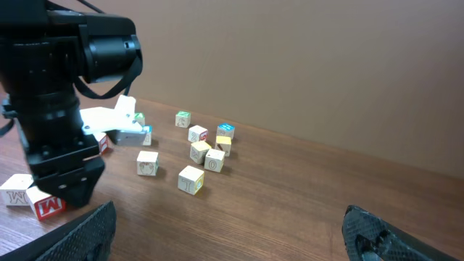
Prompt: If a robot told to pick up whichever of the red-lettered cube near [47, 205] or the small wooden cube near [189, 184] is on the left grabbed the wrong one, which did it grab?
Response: the small wooden cube

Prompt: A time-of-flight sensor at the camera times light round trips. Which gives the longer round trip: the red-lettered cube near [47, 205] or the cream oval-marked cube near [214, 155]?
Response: the cream oval-marked cube

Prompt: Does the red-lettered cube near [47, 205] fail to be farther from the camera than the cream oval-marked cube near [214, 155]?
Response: yes

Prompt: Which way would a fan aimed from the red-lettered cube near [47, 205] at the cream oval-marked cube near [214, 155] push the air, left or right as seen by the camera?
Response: right

